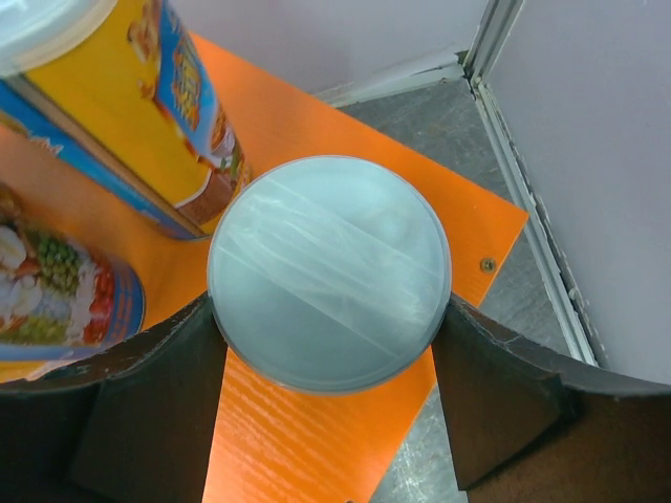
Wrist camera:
From where the picture was taken, the point at (550,232) is about 0.600 metres away.
The vector from the point at (366,60) to the short pale-lidded can at (328,276) has a length of 0.548 metres.
The distance from the camera to the short pale-lidded can at (328,276) is 0.121 metres.
From the camera's viewpoint, the farther of the point at (364,110) and the point at (280,274) is the point at (364,110).
The point at (535,214) sits 0.600 metres from the camera.
The vector from the point at (643,44) to the point at (35,82) has a length of 0.470 metres.
Seen from the camera, the point at (366,60) lies at a depth of 0.587 metres.
Along the camera's viewing axis, the point at (643,44) is 0.370 metres out.
